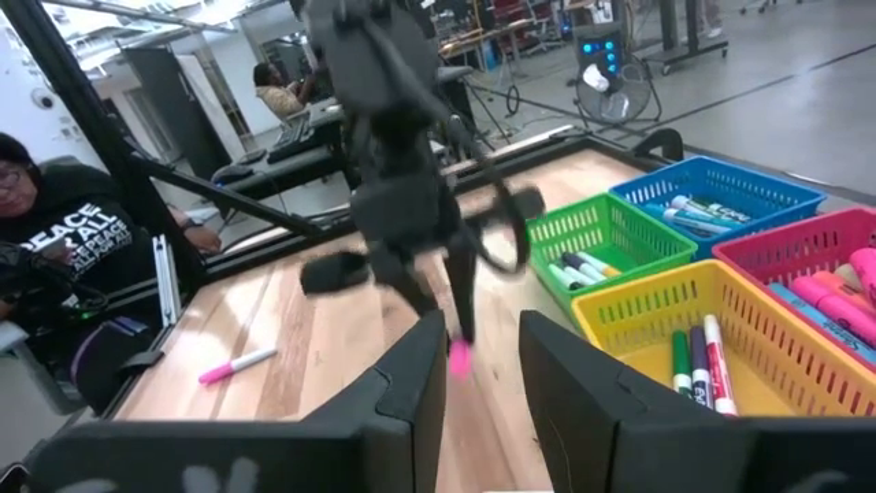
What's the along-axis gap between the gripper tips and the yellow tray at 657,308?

About 20.0 centimetres

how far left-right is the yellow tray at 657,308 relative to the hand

15.3 centimetres to the right

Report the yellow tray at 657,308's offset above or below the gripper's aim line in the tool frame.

10.4 centimetres down

